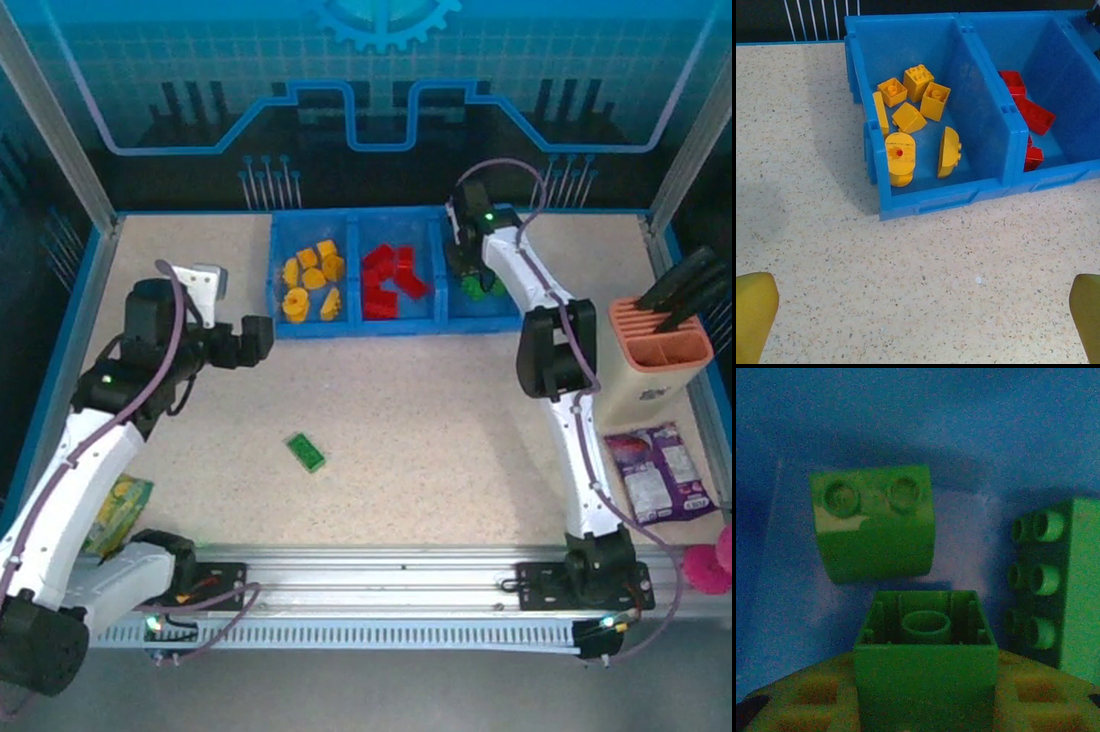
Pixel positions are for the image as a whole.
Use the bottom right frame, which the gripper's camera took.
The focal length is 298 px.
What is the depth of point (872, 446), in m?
0.084
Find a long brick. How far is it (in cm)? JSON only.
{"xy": [1073, 588], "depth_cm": 8.2}
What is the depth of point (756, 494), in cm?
9.0
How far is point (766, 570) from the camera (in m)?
0.101
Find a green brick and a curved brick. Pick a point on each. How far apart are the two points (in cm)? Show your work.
Green brick: at (925, 668), depth ~ 6.3 cm
Curved brick: at (874, 524), depth ~ 7.8 cm
Gap in the image plane ~ 3.5 cm
Depth gap = 7.8 - 6.3 = 1.5 cm
Straight-line distance = sqrt(gap in the image plane**2 + depth gap**2) = sqrt(3.5**2 + 1.5**2) = 3.8 cm
